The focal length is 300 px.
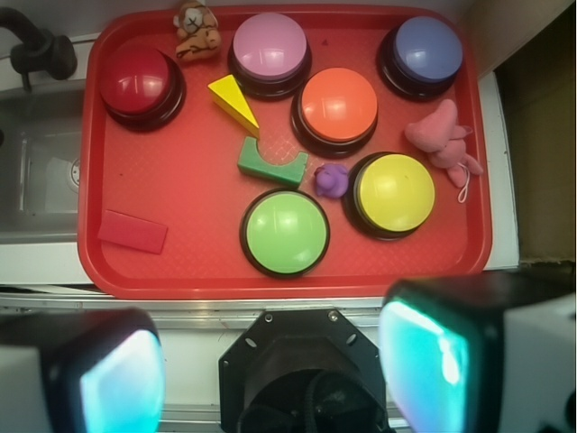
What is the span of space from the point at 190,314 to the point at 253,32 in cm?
27.3

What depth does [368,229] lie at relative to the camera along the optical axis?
0.28m

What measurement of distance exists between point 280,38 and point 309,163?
0.12 metres

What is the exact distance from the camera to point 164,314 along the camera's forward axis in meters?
0.28

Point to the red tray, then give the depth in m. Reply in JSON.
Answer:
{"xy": [199, 230], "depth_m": 0.293}

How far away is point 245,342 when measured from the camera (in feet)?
0.87

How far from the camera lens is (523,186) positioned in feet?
0.98

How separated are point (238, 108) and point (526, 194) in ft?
1.02

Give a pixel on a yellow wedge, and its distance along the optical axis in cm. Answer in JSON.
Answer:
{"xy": [235, 100], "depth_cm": 27.2}

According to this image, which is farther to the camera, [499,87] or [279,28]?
[499,87]

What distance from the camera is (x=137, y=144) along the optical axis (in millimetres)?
298

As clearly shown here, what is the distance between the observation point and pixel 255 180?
0.30 metres

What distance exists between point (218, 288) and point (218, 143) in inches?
5.61

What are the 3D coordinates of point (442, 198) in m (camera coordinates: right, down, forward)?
(0.172, -0.022, 0.298)

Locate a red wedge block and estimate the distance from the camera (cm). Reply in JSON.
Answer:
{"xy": [133, 232], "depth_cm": 28.5}

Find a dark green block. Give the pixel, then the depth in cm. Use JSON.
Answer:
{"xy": [270, 171], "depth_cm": 26.7}

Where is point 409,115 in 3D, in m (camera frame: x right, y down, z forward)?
(0.142, -0.110, 0.305)

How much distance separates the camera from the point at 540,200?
279 millimetres

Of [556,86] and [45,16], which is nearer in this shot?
[556,86]

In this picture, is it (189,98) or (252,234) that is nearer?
(252,234)

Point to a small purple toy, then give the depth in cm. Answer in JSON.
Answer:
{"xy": [332, 179], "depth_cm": 27.0}

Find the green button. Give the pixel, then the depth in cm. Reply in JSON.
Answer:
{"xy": [284, 232], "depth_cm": 25.9}

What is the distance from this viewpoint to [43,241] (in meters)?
0.30
